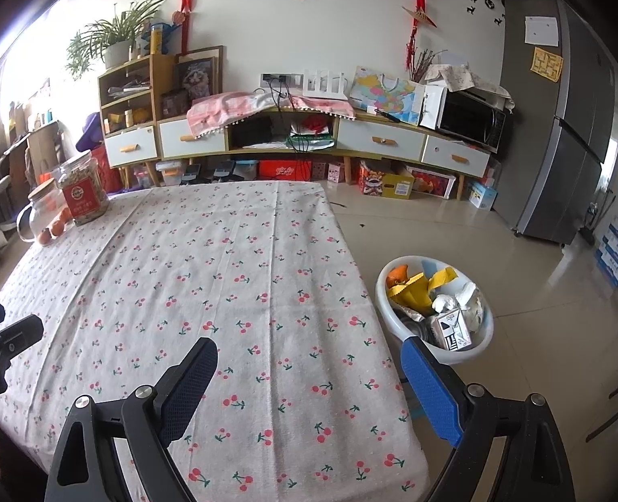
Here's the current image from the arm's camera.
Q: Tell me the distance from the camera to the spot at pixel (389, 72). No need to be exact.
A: 112 cm.
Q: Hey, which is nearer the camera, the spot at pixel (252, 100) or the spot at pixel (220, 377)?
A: The spot at pixel (220, 377).
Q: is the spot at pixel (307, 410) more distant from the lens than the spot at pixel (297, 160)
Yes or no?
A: No.
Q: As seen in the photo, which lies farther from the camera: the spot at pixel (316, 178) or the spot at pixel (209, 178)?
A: The spot at pixel (316, 178).
